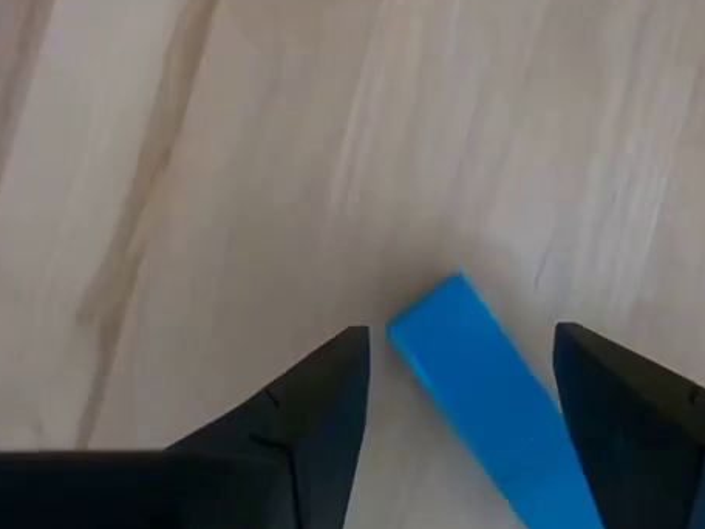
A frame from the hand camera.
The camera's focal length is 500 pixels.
Q: Pick the nearer of pixel 68,373 and the blue bar at 487,390.
A: The blue bar at 487,390
Q: Taking depth into account, what's the distance between pixel 277,84 and the blue bar at 487,390? Roughly is fine. Say it as you would aloud.
A: Ten centimetres
Q: farther from camera: pixel 673,10 than pixel 27,184? (Y/N)
A: N
Q: Depth estimate for pixel 277,84, please. Roughly is fine. Say it as you would aloud.
A: Fifteen centimetres
Q: what is distance of pixel 422,396 to the camera
Roughly is fine. Say it as you would aloud.
A: Fourteen centimetres
